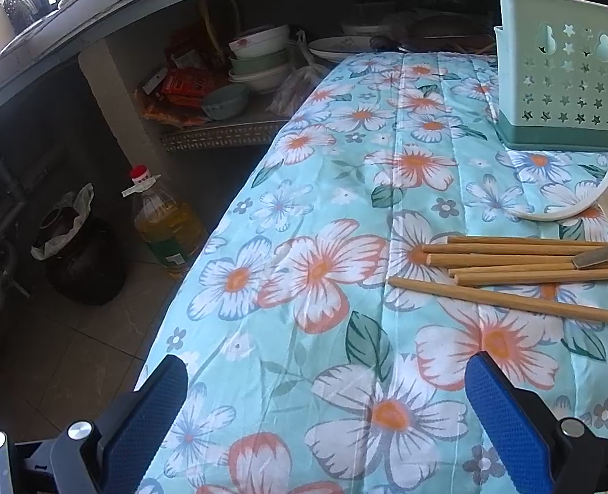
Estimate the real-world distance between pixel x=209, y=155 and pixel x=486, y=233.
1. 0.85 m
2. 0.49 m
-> 1. 0.85 m
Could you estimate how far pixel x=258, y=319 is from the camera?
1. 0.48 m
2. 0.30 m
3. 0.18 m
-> 3. 0.18 m
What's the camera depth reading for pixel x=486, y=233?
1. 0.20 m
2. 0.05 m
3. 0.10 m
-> 1. 0.20 m
